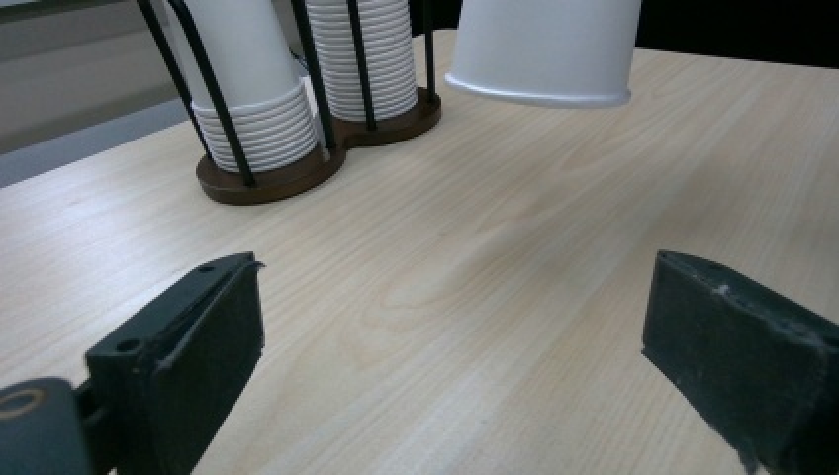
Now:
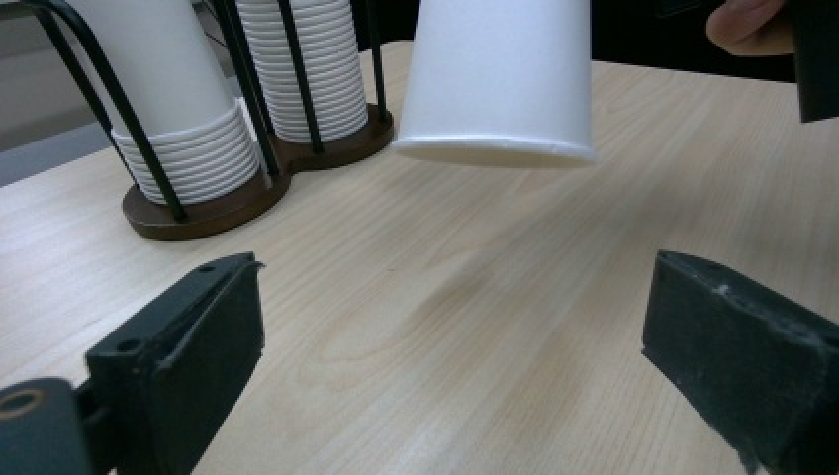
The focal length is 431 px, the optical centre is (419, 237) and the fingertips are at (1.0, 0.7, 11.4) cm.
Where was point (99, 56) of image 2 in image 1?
[195, 36]
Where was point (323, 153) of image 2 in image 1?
[376, 130]
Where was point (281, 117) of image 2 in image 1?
[340, 97]
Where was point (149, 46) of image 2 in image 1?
[232, 27]
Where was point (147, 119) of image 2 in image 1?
[227, 93]
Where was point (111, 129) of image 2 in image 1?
[191, 102]
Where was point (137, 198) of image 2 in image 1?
[209, 166]
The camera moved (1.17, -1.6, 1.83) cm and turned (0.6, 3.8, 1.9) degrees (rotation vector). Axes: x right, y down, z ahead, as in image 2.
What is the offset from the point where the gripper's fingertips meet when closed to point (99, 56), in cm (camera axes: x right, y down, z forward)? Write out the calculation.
Same point in image 1: (195, 36)
Lens distortion: small
With the camera's turn undone = (195, 36) rotated by (-0.6, -3.8, -1.9) degrees = (152, 42)
Disparity in x = 152 − 99 = 53 px
Pixels from centre = 152 − 419 = -267 px
Depth = (focal length × move right − pixels from centre × move ahead) / disparity = (431 × 1.17 − (-267) × 1.83) / 53 = (504.27 − (-488.61)) / 53 = 992.88 / 53 = 18.7 cm
Right of the camera ≈ -14.1 cm
Down from the camera ≈ -8.0 cm
Offset = (right, down, depth) − fingertips = (-14.1, -8.0, 18.7) − (1.0, 0.7, 11.4) = (-15.1, -8.7, 7.3) cm
If I closed now, would that point be between the fingertips? no
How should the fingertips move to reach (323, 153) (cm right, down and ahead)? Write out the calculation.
Same point in image 1: (376, 130)
Lens distortion: small
With the camera's turn undone = (376, 130) rotated by (-0.6, -3.8, -1.9) degrees = (344, 136)
Disparity in x = 344 − 323 = 21 px
Pixels from centre = 344 − 419 = -75 px
Depth = (focal length × move right − pixels from centre × move ahead) / disparity = (431 × 1.17 − (-75) × 1.83) / 21 = (504.27 − (-137.25)) / 21 = 641.52 / 21 = 30.5 cm
Right of the camera = (x − centre x) × depth / focal length = (323 − 419) × 30.5 / 431 = -6.8 cm
Down from the camera = (y − centre y) × depth / focal length = (153 − 237) × 30.5 / 431 = -5.9 cm
Offset = (right, down, depth) − fingertips = (-6.8, -5.9, 30.5) − (1.0, 0.7, 11.4) = (-7.8, -6.6, 19.1) cm
If I closed now, would that point be between the fingertips? no
